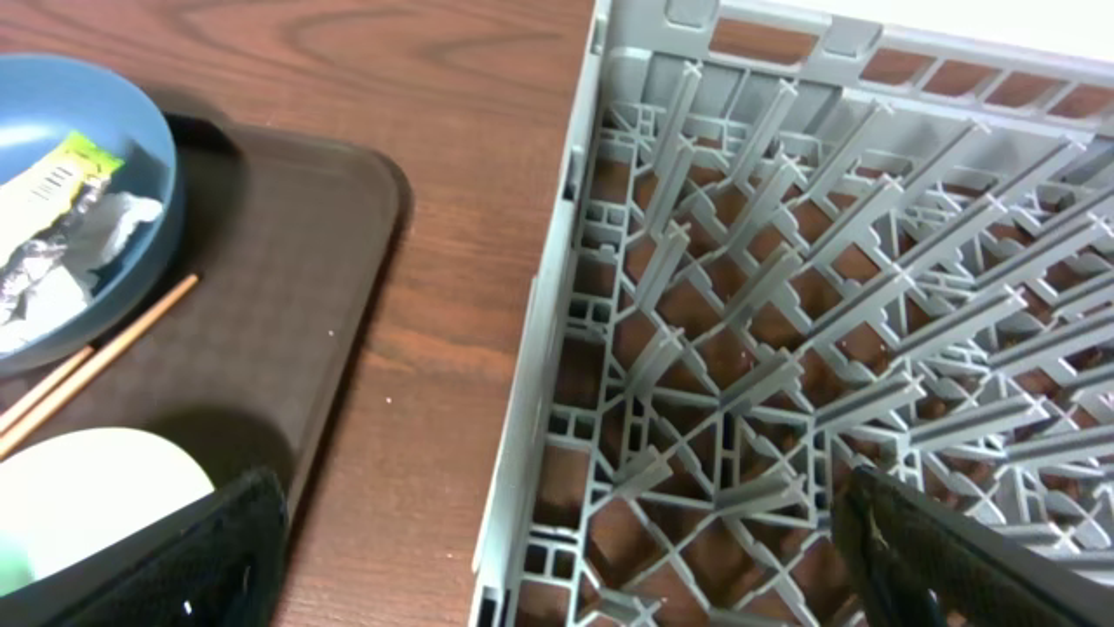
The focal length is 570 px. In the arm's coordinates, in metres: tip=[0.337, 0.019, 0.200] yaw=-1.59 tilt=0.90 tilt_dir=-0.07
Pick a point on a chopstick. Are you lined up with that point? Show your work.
Chopstick: pixel (40, 408)
Where the gripper would land if it went straight down: (527, 568)
Offset right in the picture ≈ -0.253 m
Offset up in the picture ≈ 0.073 m
Picture right, in the arm's axes = (cos(yaw), sin(yaw)) = (cos(-1.59), sin(-1.59)) = (-0.019, -1.000)
Picture up, in the arm's axes = (-sin(yaw), cos(yaw)) = (1.000, -0.019)
Move = offset right × picture right + offset up × picture up = -0.253 × (-0.019, -1.000) + 0.073 × (1.000, -0.019) = (0.078, 0.252) m
Target = tip + move = (0.337, 0.019) + (0.078, 0.252) = (0.415, 0.271) m
Length of the move = √(0.078² + 0.252²) = 0.264 m
Lined up (within 0.02 m)? 0.264 ≥ 0.02, so no
